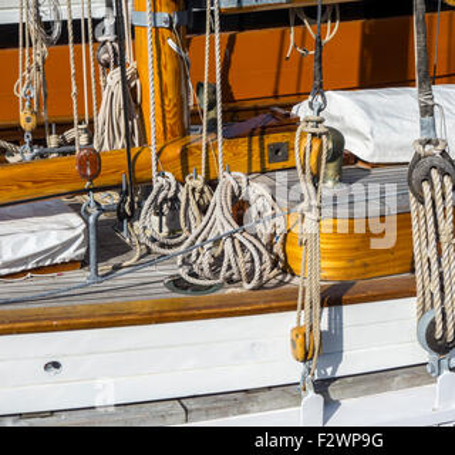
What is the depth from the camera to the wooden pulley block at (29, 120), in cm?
951.6
